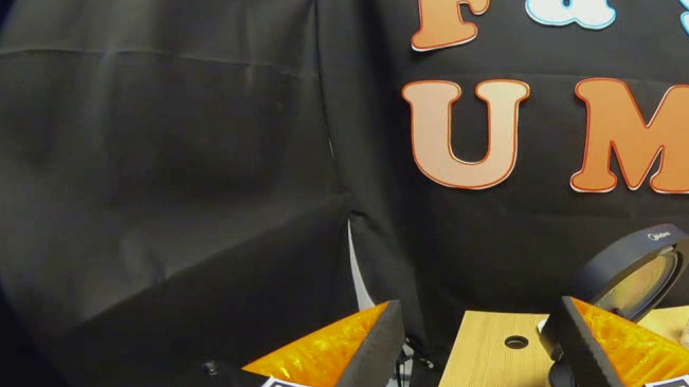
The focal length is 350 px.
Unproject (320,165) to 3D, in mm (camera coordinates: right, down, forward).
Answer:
(-68, -84, 921)

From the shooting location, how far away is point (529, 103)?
0.664m

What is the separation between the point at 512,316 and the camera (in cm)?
76.8

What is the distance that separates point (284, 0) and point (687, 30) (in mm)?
1054

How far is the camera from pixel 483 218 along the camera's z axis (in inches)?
32.07

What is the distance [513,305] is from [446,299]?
8.96 inches

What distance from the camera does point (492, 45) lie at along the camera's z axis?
679mm

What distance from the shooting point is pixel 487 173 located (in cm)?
77.3

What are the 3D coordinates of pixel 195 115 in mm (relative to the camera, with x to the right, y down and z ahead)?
(-287, -145, 570)

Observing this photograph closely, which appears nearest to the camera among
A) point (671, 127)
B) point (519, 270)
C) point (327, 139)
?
point (671, 127)

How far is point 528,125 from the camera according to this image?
679 millimetres

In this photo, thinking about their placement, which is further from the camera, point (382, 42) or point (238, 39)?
point (382, 42)

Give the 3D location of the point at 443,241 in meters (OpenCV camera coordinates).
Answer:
(0.272, 0.156, 0.911)

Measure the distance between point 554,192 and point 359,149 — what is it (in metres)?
0.546

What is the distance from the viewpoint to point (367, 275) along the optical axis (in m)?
1.064

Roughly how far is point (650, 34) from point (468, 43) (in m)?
0.470

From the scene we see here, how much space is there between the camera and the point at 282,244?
0.753 m

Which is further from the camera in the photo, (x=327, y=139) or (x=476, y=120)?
(x=327, y=139)

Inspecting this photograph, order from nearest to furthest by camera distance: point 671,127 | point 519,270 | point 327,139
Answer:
point 671,127 → point 519,270 → point 327,139

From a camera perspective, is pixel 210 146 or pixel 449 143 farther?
pixel 449 143

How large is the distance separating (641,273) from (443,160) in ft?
1.941

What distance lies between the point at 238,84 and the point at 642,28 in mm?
943

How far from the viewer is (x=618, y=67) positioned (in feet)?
1.731
